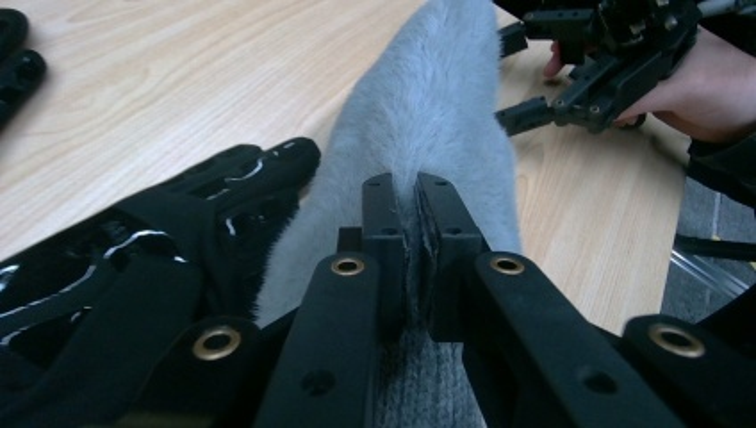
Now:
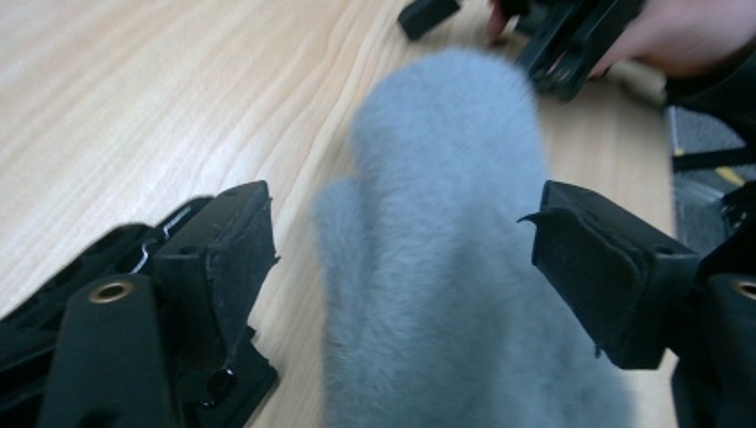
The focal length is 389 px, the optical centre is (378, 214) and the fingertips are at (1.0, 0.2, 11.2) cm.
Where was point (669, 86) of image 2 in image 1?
[692, 148]
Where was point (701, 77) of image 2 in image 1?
[717, 142]
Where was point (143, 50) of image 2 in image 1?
[275, 28]
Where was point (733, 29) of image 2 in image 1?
[746, 105]
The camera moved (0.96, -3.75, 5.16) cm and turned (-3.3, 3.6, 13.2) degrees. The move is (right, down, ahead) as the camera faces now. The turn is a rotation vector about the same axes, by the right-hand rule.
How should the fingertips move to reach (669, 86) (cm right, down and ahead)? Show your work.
Same point in image 1: (692, 148)
Lens distortion: small
Without the rotation = (692, 148) rotated by (3.3, -3.6, -13.2) degrees = (634, 63)
Disparity in x = 634 - 669 = -35 px
Pixels from centre = 634 - 378 = 256 px
Depth = (focal length * move right - pixels from centre * move ahead) / disparity = (389 * 0.96 - 256 * 5.16) / (-35) = (373.44 - 1320.96) / (-35) = -947.52 / (-35) = 27.1 cm
Right of the camera ~ 20.6 cm
Down from the camera ~ -9.0 cm
From the fingertips = (right, down, depth) - fingertips = (20.6, -9.0, 27.1) - (1.0, 0.2, 11.2) = (19.6, -9.2, 15.9) cm
Would the fingertips close on that exact spot? no
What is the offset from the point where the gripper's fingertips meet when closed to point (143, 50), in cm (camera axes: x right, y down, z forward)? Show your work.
Same point in image 1: (275, 28)
Lens distortion: small
Without the rotation = (275, 28) rotated by (3.3, -3.6, -13.2) degrees = (200, 28)
Disparity in x = 200 - 143 = 57 px
Pixels from centre = 200 - 378 = -178 px
Depth = (focal length * move right - pixels from centre * move ahead) / disparity = (389 * 0.96 - (-178) * 5.16) / 57 = (373.44 - (-918.48)) / 57 = 1291.92 / 57 = 22.7 cm
Right of the camera ~ -13.9 cm
Down from the camera ~ -9.6 cm
From the fingertips = (right, down, depth) - fingertips = (-13.9, -9.6, 22.7) - (1.0, 0.2, 11.2) = (-14.9, -9.8, 11.5) cm
Would the fingertips close on that exact spot? no
